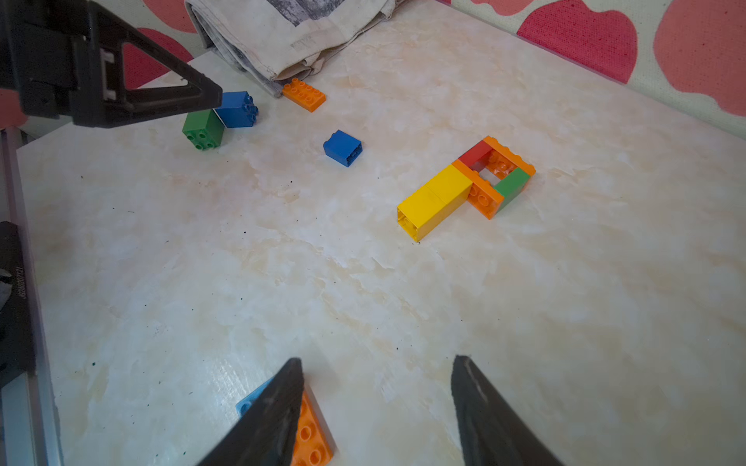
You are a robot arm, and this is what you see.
Operator: If the camera were centred on the green brick located at (203, 128) and should pan to centre the dark blue lego brick located at (343, 148), which pan direction would be an error, right or left?
Robot: Left
Operator: Suppose a gust pushed the green brick located at (203, 128) rightward in the camera's view. Would that bring it nearer to the dark blue lego brick located at (343, 148) side to side?
Robot: Yes
Operator: Is the gripper's left side, from the camera's view, the side facing the orange brick located at (309, 98)?
Robot: Yes
